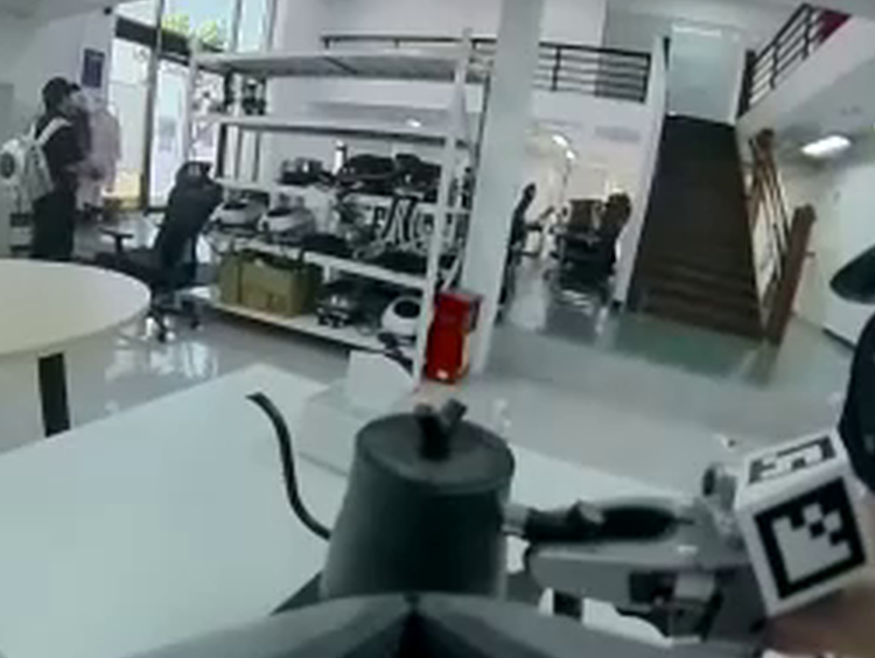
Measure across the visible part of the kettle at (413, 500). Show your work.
True size ≈ 9.8 cm
Endpoints: (343, 493), (507, 511)
Apparent size = sqrt((507 - 343)^2 + (511 - 493)^2) = 165 px
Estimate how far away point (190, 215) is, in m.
2.961
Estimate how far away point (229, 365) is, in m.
2.915
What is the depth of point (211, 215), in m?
3.139
